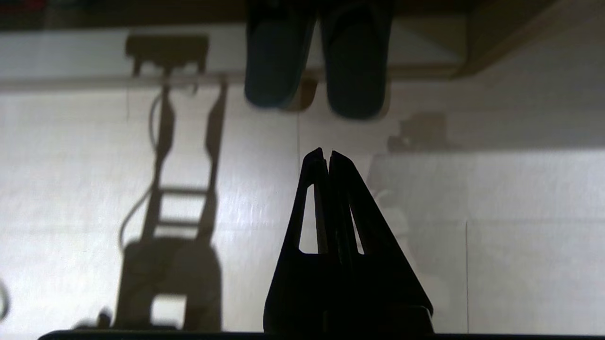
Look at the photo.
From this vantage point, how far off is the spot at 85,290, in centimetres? I'd say 54.8 centimetres.
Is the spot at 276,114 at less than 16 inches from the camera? no
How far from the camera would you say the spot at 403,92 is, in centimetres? The camera is 51.7 centimetres from the spot at 403,92.
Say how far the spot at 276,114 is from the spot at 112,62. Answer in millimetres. The distance is about 267 millimetres.
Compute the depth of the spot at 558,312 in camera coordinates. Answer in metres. Approximately 0.495 metres.
